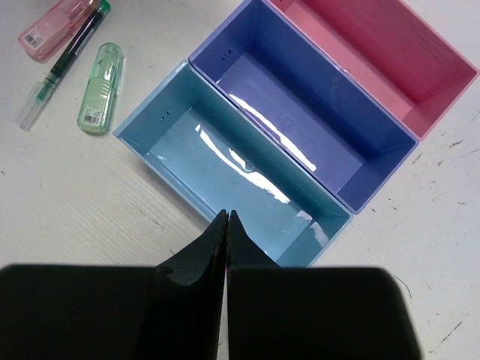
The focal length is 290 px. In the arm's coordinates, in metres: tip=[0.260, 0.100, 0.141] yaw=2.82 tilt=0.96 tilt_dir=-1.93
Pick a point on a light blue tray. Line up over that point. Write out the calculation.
Light blue tray: pixel (185, 130)
Spot straight below the gripper: (226, 212)
Error right in the picture ≈ -0.039 m
Error up in the picture ≈ 0.077 m
Picture right, in the arm's axes = (cos(yaw), sin(yaw)) = (cos(2.82), sin(2.82)) = (-0.949, 0.316)
Picture up, in the arm's axes = (-sin(yaw), cos(yaw)) = (-0.316, -0.949)
Move = error right × picture right + error up × picture up = -0.039 × (-0.949, 0.316) + 0.077 × (-0.316, -0.949) = (0.013, -0.085) m
Goal = tip + move = (0.260, 0.100) + (0.013, -0.085) = (0.273, 0.015) m
Distance to move = √(0.013² + (-0.085)²) = 0.086 m
Lined up before moving (within 0.02 m)? 0.086 ≥ 0.02, so no
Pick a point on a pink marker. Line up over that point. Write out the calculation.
Pink marker: pixel (46, 37)
Spot straight below the gripper: (226, 212)
Error right in the picture ≈ -0.167 m
Error up in the picture ≈ 0.158 m
Picture right, in the arm's axes = (cos(yaw), sin(yaw)) = (cos(2.82), sin(2.82)) = (-0.949, 0.316)
Picture up, in the arm's axes = (-sin(yaw), cos(yaw)) = (-0.316, -0.949)
Move = error right × picture right + error up × picture up = -0.167 × (-0.949, 0.316) + 0.158 × (-0.316, -0.949) = (0.109, -0.203) m
Goal = tip + move = (0.260, 0.100) + (0.109, -0.203) = (0.369, -0.103) m
Distance to move = √(0.109² + (-0.203)²) = 0.230 m
Lined up before moving (within 0.02 m)? 0.230 ≥ 0.02, so no
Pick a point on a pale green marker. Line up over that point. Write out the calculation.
Pale green marker: pixel (94, 120)
Spot straight below the gripper: (226, 212)
Error right in the picture ≈ -0.121 m
Error up in the picture ≈ 0.082 m
Picture right, in the arm's axes = (cos(yaw), sin(yaw)) = (cos(2.82), sin(2.82)) = (-0.949, 0.316)
Picture up, in the arm's axes = (-sin(yaw), cos(yaw)) = (-0.316, -0.949)
Move = error right × picture right + error up × picture up = -0.121 × (-0.949, 0.316) + 0.082 × (-0.316, -0.949) = (0.089, -0.116) m
Goal = tip + move = (0.260, 0.100) + (0.089, -0.116) = (0.349, -0.016) m
Distance to move = √(0.089² + (-0.116)²) = 0.146 m
Lined up before moving (within 0.02 m)? 0.146 ≥ 0.02, so no
